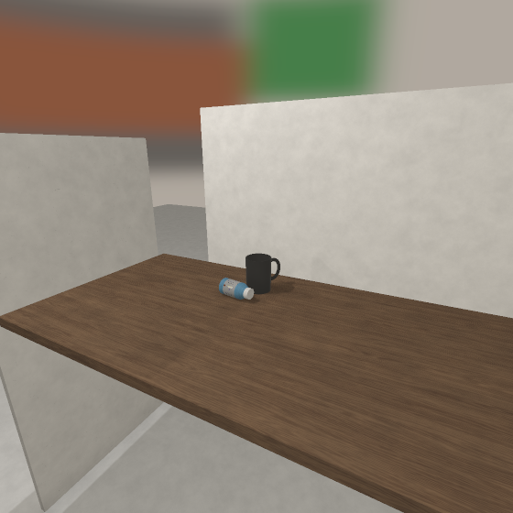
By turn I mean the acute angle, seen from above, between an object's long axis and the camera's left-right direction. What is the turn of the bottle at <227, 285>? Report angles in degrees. 37 degrees
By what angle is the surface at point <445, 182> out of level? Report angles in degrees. 90 degrees
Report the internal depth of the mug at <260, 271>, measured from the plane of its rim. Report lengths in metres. 0.092 m
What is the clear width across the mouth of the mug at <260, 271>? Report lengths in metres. 0.070 m
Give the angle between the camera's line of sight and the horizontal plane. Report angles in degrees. 18 degrees
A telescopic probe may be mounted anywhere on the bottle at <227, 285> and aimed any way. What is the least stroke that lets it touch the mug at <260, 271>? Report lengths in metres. 0.020 m
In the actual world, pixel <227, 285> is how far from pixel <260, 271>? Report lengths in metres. 0.098 m
